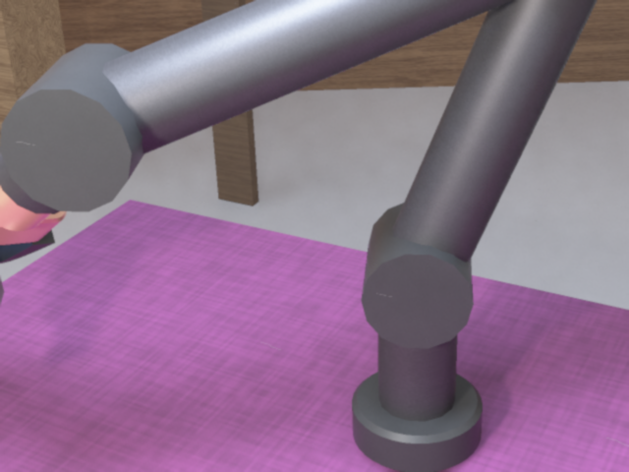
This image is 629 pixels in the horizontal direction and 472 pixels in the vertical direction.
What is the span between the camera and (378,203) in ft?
10.210

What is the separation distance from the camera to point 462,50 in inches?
154.39

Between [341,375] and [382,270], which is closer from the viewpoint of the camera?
[382,270]

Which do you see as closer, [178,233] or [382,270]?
[382,270]

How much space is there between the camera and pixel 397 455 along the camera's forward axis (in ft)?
2.528

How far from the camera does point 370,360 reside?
91.2 cm

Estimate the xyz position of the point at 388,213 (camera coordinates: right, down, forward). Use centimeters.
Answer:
(5.4, -1.6, 76.9)

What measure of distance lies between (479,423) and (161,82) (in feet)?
1.192

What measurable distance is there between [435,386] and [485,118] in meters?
0.212

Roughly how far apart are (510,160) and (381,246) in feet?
0.358

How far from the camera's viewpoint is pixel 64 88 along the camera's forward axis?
574 millimetres

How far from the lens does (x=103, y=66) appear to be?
614 millimetres

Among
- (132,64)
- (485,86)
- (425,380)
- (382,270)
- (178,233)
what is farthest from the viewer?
(178,233)

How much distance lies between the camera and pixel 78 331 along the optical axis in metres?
0.970

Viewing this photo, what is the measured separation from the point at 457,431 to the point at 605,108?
3.153m

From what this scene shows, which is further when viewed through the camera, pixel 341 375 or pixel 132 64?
pixel 341 375

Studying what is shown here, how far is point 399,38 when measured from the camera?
61.5 cm

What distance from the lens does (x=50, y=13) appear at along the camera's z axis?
3.070 metres

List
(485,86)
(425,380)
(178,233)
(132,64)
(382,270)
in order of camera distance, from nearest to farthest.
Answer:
1. (132,64)
2. (485,86)
3. (382,270)
4. (425,380)
5. (178,233)

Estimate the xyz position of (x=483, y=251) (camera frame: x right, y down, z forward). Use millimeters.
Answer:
(454, 41, 2826)

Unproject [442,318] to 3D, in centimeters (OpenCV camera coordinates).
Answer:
(8.8, 5.6, 72.0)

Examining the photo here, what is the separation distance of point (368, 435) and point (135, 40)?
3.338 meters

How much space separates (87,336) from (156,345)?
0.068m
